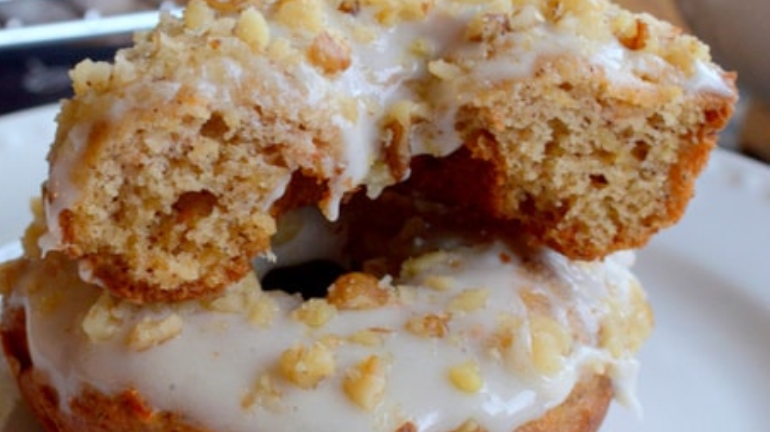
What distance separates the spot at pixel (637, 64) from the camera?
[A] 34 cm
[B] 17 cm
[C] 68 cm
A
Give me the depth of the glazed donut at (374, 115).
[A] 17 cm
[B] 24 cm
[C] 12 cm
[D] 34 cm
D
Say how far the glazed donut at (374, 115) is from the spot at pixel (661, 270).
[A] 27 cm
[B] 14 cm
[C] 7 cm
C
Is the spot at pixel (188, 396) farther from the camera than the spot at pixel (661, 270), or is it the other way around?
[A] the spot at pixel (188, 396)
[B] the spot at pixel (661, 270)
B
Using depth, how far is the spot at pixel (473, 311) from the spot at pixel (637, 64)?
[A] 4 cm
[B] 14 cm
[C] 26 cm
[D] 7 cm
A
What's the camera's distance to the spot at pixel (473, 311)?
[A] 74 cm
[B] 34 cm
B
